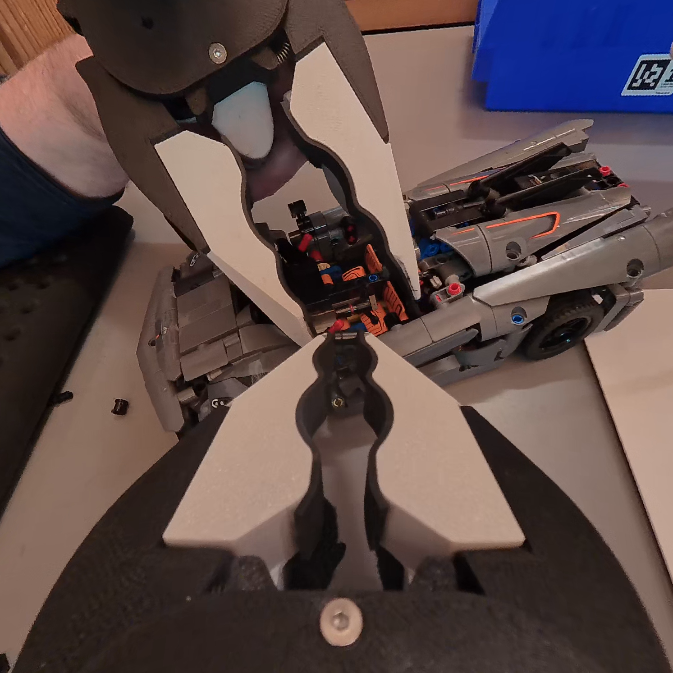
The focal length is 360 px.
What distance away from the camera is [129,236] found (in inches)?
12.70

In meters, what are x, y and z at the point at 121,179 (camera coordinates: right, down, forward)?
(-0.143, -0.102, 0.259)

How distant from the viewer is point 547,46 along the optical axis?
0.33 meters

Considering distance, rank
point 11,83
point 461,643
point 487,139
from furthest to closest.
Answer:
point 487,139 → point 11,83 → point 461,643

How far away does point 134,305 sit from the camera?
0.898ft

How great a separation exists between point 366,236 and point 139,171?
0.386ft

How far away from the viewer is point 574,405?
0.19 metres

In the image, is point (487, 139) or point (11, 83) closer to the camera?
point (11, 83)

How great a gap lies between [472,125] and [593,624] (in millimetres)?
415

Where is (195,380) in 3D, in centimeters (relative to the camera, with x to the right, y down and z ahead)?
(-6.8, 2.3, 17.8)

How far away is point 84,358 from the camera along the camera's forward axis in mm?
249

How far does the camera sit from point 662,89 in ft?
1.09

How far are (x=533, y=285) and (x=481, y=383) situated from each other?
63 mm

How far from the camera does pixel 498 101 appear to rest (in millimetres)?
372

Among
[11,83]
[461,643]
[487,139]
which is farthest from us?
[487,139]

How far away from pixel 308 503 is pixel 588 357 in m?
0.21

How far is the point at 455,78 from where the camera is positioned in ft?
1.41

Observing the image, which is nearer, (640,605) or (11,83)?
(640,605)

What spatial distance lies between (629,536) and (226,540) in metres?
0.19

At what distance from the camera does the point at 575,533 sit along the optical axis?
6.1 centimetres

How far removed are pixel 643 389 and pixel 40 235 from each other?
39.1 centimetres

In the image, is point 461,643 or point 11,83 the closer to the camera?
point 461,643

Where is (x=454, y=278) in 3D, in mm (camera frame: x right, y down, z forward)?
(57, -26, 177)
